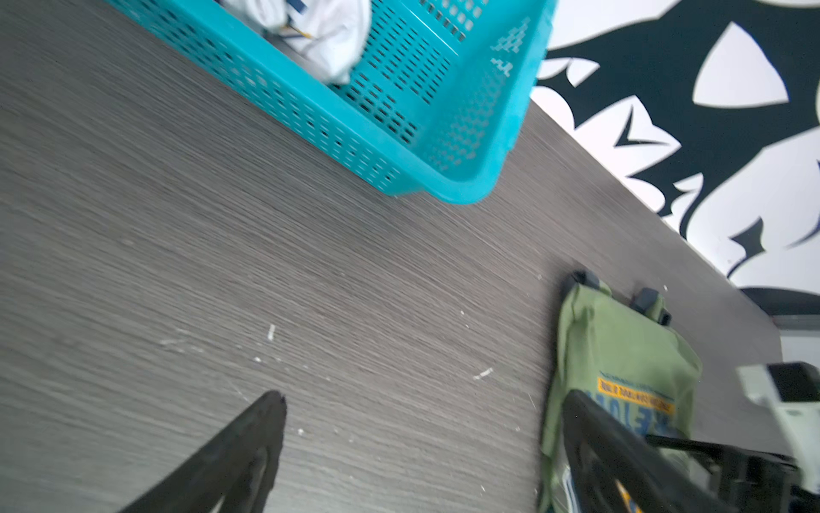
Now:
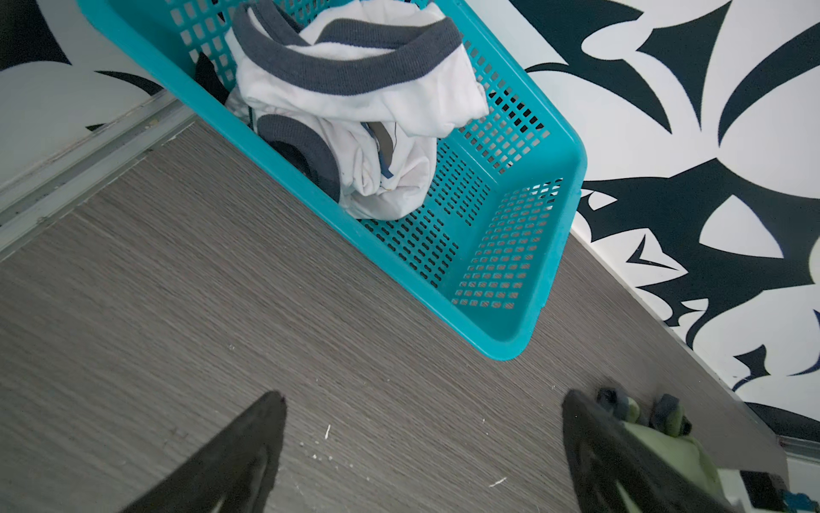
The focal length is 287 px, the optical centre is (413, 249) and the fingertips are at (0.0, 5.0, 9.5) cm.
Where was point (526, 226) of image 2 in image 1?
[489, 80]
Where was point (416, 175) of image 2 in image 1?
[341, 17]
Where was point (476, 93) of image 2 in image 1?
out of view
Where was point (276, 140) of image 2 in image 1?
out of view
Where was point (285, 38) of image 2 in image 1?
out of view
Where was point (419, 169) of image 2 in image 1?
[344, 11]
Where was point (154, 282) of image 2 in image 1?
out of view
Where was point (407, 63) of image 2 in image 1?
out of view
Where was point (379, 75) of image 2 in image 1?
out of view
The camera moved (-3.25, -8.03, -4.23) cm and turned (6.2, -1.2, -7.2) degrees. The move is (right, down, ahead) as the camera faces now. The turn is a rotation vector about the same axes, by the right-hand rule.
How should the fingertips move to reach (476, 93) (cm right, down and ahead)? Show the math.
In image 1: out of view, so can't triangulate
Depth by eye ≈ 20.7 cm
Right of the camera ≈ 4.6 cm
Down from the camera ≈ -10.5 cm
From the fingertips = (right, down, depth) − fingertips = (4.6, -10.5, 20.7) − (0.0, 5.0, 9.5) = (4.6, -15.5, 11.2) cm
Between the fingers? no
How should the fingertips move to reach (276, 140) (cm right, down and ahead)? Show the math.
In image 1: out of view, so can't triangulate
Depth by eye ≈ 20.3 cm
Right of the camera ≈ -9.7 cm
Down from the camera ≈ -7.2 cm
From the fingertips = (right, down, depth) − fingertips = (-9.7, -7.2, 20.3) − (0.0, 5.0, 9.5) = (-9.7, -12.2, 10.8) cm
Between the fingers? no
